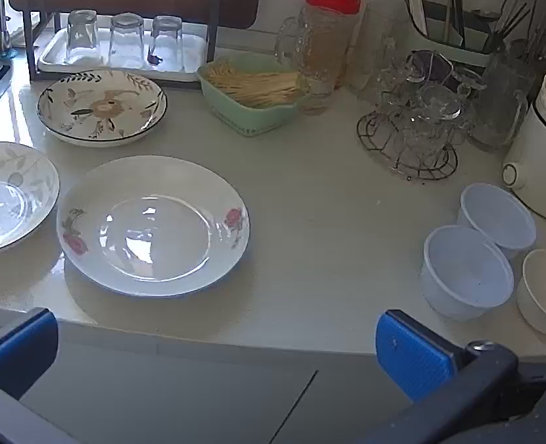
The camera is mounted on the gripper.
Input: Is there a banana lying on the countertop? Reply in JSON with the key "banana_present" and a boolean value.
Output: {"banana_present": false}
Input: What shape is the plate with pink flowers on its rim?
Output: Round, like a shallow disc
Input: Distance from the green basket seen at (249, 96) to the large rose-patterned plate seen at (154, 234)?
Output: 25.7 centimeters.
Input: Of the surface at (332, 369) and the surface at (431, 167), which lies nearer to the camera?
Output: The surface at (332, 369).
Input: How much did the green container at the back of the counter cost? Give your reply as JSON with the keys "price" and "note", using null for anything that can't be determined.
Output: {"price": null, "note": "The price can't be told from the photo."}
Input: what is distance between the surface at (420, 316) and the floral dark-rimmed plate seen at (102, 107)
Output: 51.6 centimeters.
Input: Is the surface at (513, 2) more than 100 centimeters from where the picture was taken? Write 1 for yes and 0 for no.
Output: 0
